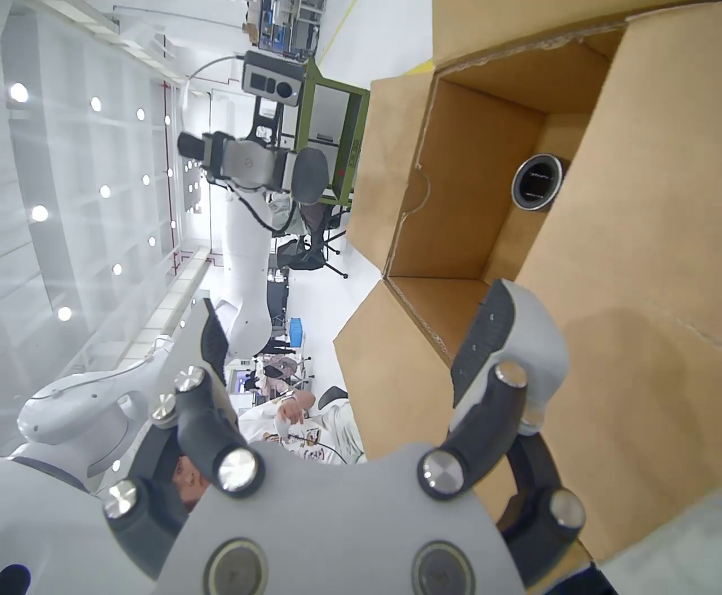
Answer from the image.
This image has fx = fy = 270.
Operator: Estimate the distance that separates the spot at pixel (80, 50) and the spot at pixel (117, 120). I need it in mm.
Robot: 1117
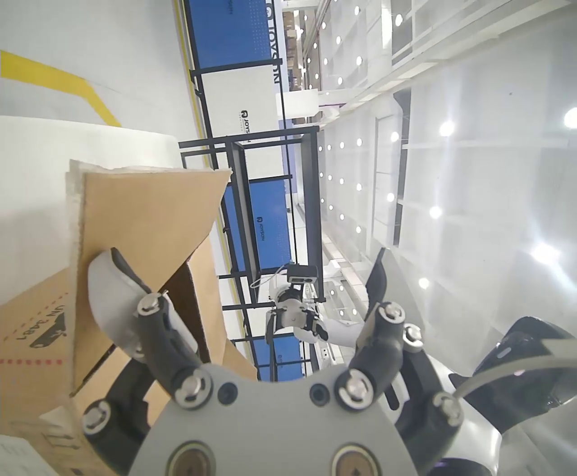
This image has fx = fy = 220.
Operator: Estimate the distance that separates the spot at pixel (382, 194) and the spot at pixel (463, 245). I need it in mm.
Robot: 2295
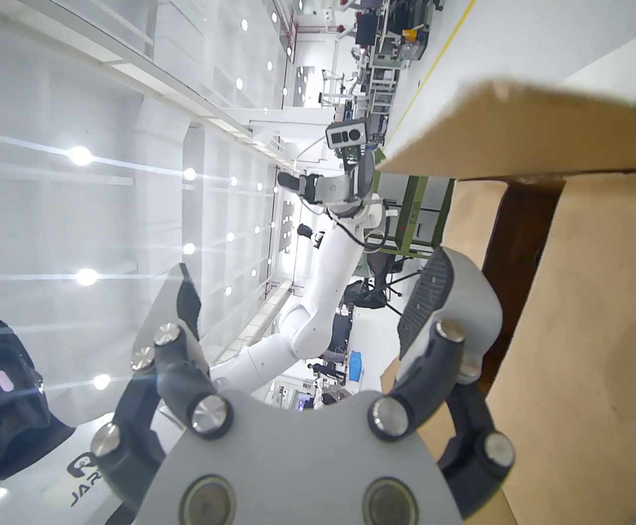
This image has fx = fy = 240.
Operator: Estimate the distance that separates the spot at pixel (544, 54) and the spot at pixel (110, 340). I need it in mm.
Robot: 5837
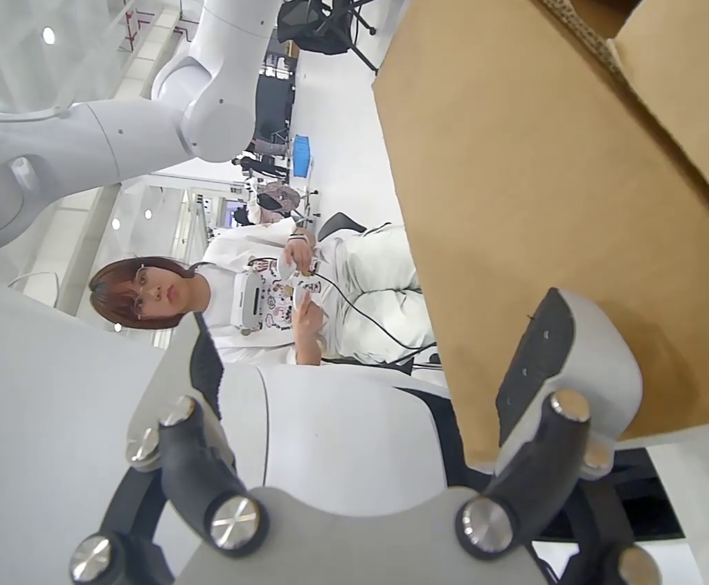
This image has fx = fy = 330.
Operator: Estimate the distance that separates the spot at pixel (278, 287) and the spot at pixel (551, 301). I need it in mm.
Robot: 969
